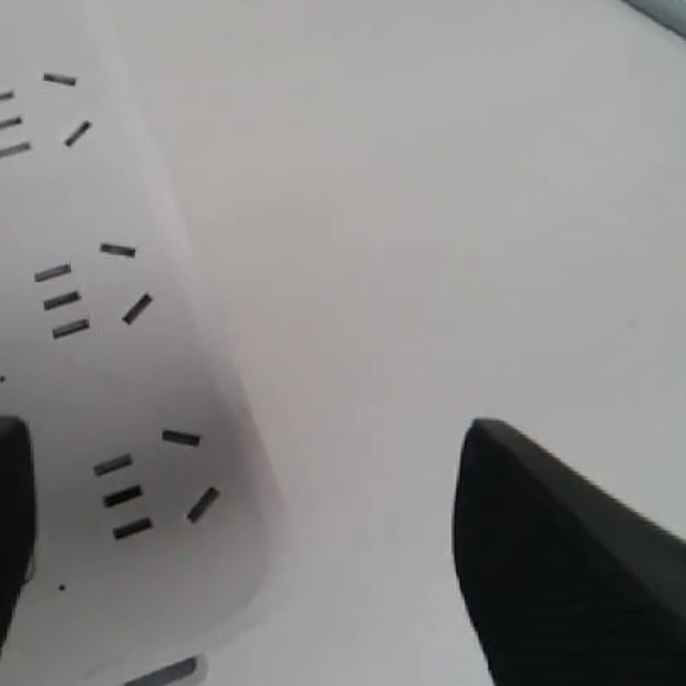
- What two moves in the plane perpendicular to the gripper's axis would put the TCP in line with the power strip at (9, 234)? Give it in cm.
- 4.9 centimeters left, 2.3 centimeters up
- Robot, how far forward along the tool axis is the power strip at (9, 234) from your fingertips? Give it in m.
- 0.071 meters
